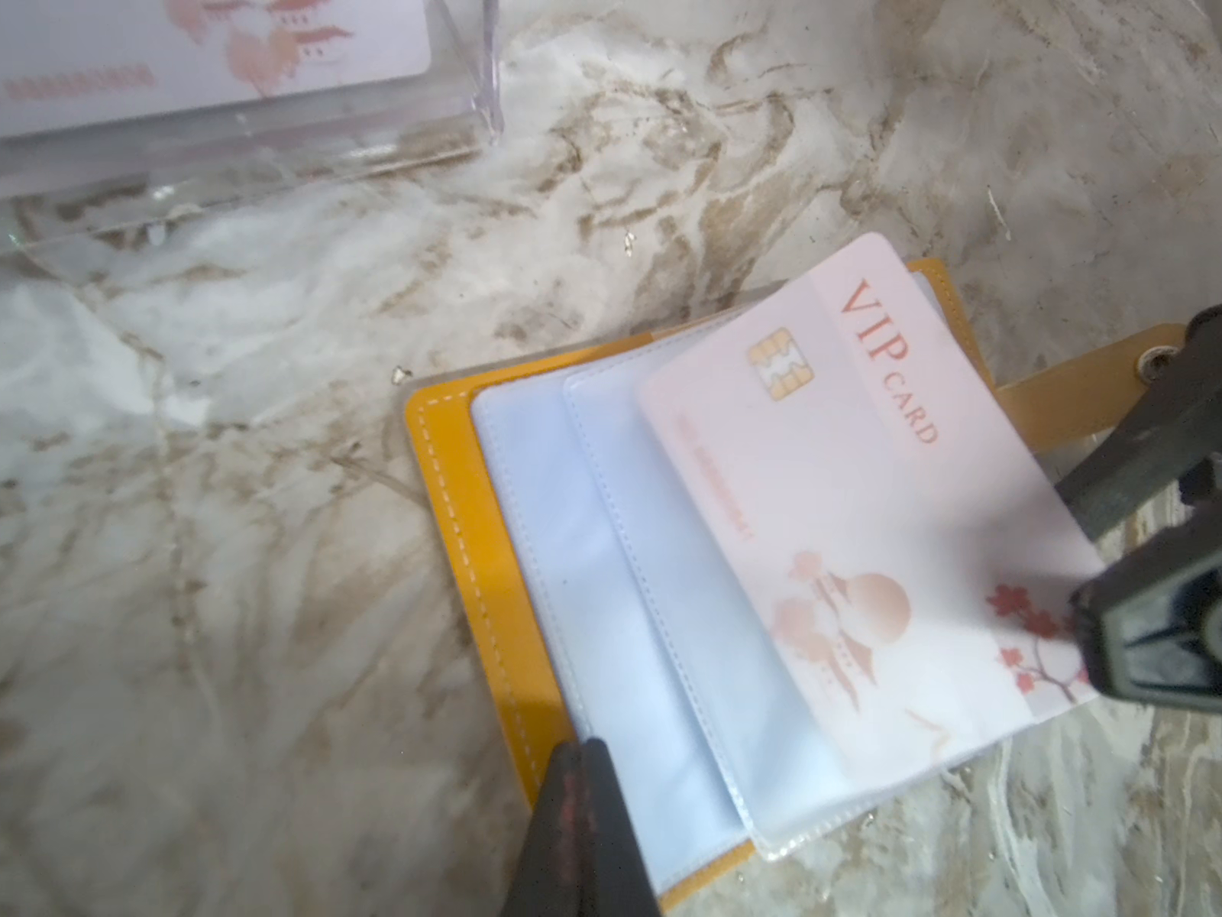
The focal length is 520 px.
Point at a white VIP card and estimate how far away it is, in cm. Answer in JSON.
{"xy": [910, 555], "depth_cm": 9.3}
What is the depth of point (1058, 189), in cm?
19.1
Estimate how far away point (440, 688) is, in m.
0.10
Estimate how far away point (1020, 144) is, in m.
0.19
